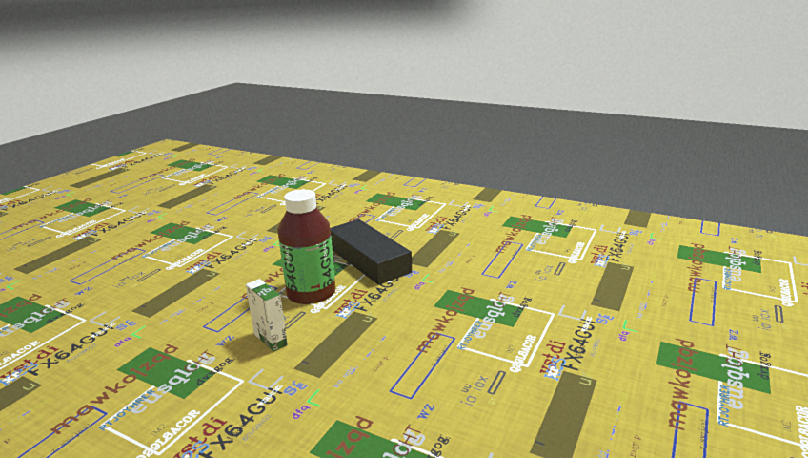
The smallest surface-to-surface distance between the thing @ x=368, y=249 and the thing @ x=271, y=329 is 0.13 m.
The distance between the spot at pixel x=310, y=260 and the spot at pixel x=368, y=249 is 0.09 m.
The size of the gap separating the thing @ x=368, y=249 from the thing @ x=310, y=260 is 0.04 m.
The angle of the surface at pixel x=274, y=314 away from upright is 0°.
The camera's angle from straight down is 65°.
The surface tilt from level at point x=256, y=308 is 90°.
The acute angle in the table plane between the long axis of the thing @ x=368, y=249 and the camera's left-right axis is 55°.
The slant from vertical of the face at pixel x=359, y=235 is 90°.
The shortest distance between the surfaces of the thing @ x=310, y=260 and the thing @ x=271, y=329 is 0.05 m.
